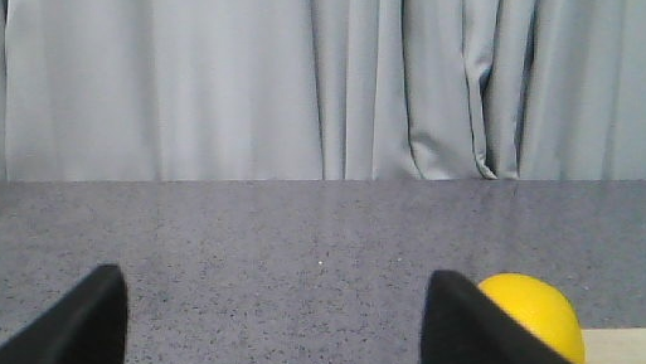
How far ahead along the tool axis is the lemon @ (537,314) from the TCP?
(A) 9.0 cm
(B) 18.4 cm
B
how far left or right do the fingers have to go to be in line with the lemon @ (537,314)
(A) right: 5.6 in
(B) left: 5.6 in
A
